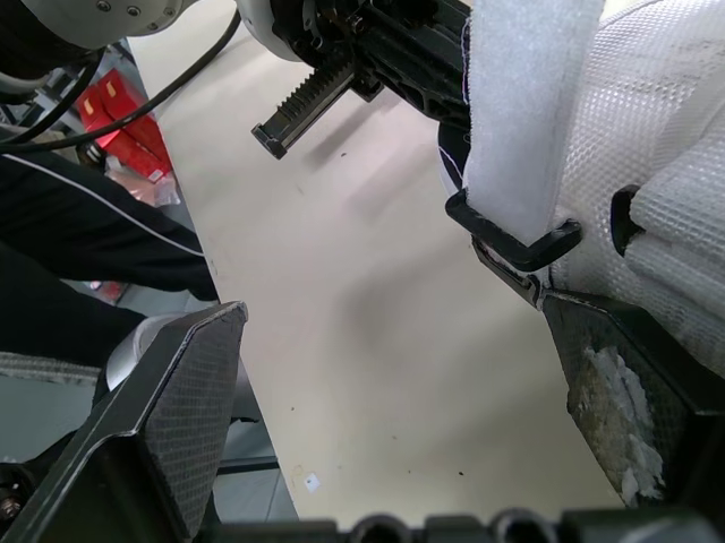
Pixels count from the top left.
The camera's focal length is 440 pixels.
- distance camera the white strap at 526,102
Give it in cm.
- It's about 6.6 centimeters away.
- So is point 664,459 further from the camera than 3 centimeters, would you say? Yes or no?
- Yes.
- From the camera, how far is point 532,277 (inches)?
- Roughly 4.1 inches from the viewpoint.
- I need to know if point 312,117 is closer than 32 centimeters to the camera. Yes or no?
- Yes.
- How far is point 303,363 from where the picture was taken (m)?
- It's about 0.175 meters away.
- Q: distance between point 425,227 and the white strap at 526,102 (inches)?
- It comes to 4.2 inches.
